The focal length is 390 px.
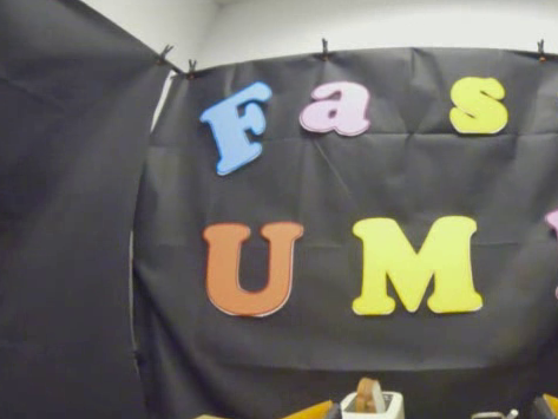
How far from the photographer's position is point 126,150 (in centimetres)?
133.4

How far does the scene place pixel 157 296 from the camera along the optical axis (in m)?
1.174

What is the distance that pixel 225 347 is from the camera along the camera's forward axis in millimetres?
1061

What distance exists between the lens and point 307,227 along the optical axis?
111.4 centimetres

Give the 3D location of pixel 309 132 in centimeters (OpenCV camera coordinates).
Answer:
(8.7, -28.4, 124.7)

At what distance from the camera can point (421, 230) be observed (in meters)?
0.992

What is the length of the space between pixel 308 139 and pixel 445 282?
664mm

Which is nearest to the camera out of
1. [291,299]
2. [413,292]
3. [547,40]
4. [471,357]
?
[471,357]

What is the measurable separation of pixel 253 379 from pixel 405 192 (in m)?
0.746

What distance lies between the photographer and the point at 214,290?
1144 millimetres

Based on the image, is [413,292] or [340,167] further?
[340,167]

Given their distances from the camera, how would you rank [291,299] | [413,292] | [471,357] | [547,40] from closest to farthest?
[471,357] < [413,292] < [291,299] < [547,40]

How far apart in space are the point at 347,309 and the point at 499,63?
1.096m

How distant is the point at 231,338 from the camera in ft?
3.498

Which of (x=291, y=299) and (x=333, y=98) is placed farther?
(x=333, y=98)

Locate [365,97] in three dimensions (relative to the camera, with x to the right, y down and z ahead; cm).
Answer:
(26.0, -43.3, 123.4)

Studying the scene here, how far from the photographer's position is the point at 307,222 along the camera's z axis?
1120 millimetres

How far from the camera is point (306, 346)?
3.203ft

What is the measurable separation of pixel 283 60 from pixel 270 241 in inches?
32.71

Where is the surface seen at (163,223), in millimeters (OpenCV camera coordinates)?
(-397, 42, 1269)

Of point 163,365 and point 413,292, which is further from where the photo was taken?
point 163,365

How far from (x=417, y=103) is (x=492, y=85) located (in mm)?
279

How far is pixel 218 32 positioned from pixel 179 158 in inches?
55.72
